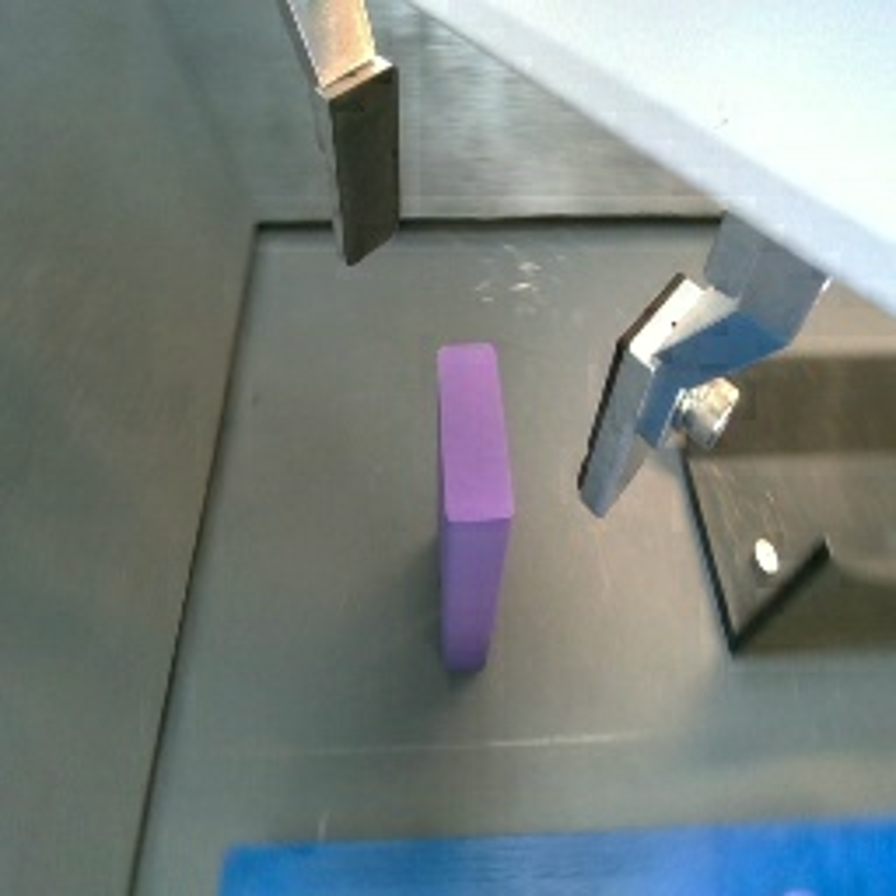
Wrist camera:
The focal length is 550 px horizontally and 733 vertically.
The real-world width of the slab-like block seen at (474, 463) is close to 2 cm.
